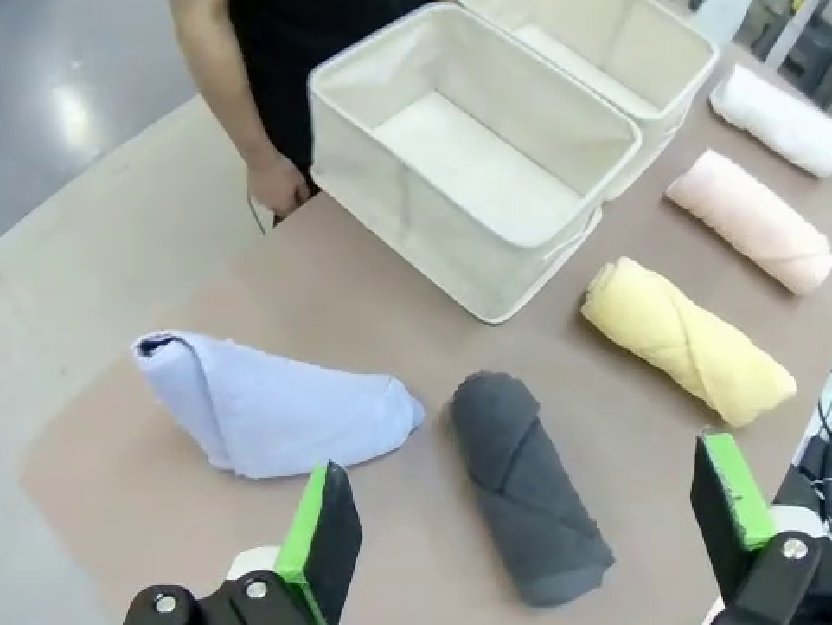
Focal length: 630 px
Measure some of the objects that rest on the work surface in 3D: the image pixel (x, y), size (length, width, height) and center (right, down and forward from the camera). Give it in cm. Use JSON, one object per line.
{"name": "light blue folded towel", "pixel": [251, 412], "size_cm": [20.6, 7.4, 19.0], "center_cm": [-9.0, 7.8, 47.7]}
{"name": "dark gray rolled towel", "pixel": [545, 537], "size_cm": [20.5, 7.6, 7.5], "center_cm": [8.7, 15.6, 52.5]}
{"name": "yellow rolled towel", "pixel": [632, 305], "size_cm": [23.0, 7.2, 8.2], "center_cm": [26.9, 4.1, 59.9]}

